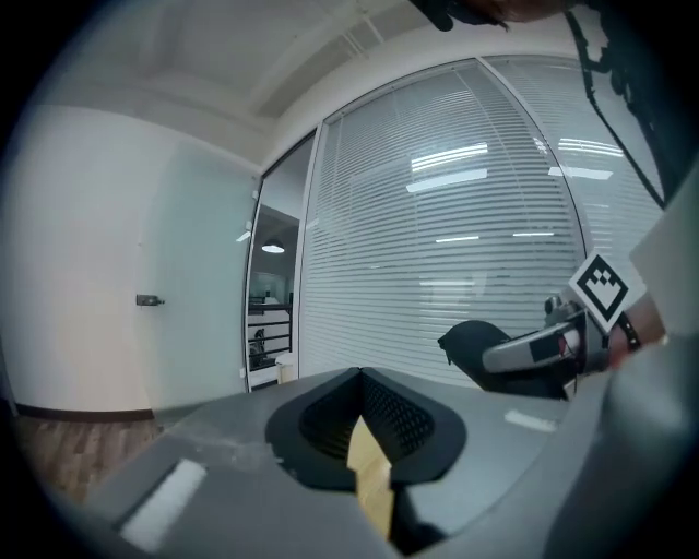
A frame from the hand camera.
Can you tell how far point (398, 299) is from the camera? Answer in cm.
Point (398, 299) sits about 54.5 cm away.

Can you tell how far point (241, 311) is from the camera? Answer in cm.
Point (241, 311) sits about 131.7 cm away.

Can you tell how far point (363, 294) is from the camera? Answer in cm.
Point (363, 294) sits about 62.2 cm away.

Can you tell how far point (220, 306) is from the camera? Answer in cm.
Point (220, 306) sits about 116.3 cm away.

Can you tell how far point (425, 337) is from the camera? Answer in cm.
Point (425, 337) sits about 47.9 cm away.

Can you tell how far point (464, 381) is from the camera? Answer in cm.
Point (464, 381) sits about 39.0 cm away.

